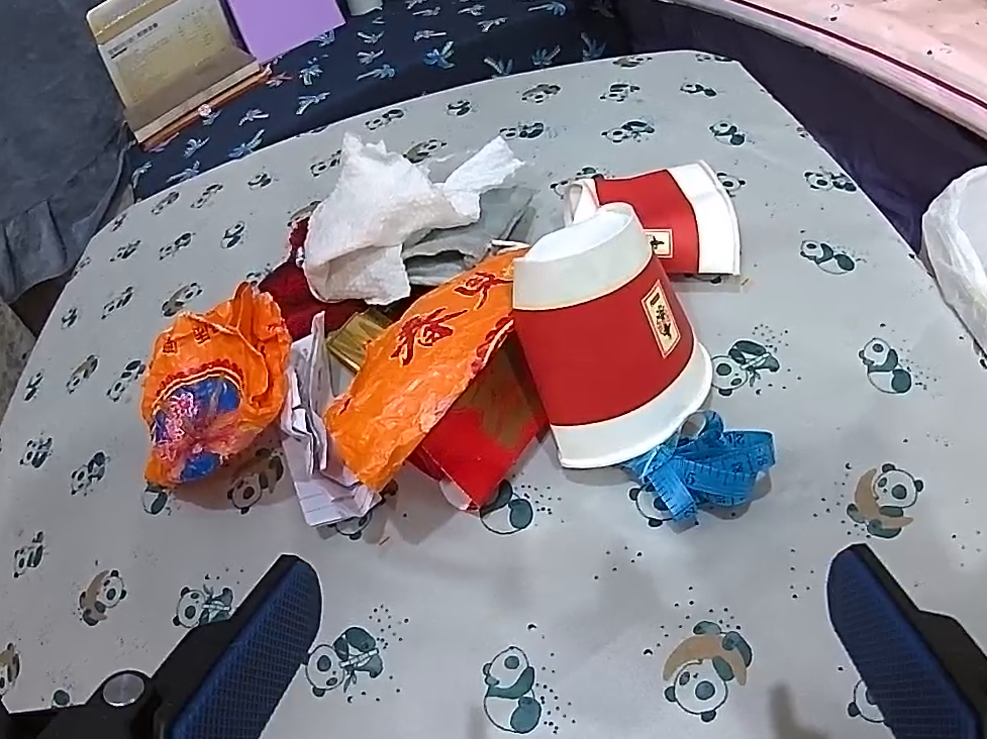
Prompt: If a card slides sideways across the lens and the white tissue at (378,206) is still visible after the red paper cup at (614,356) is hidden, which side did the card come from, right or left?
[a] right
[b] left
Response: a

Prompt: Rotate the picture 90 degrees clockwise. Does the white tissue end up below or above the red paper cup?
[a] below
[b] above
Response: b

Prompt: Does a band rising from the image's bottom edge touch the white tissue before it touches the red paper cup?
[a] yes
[b] no
Response: b

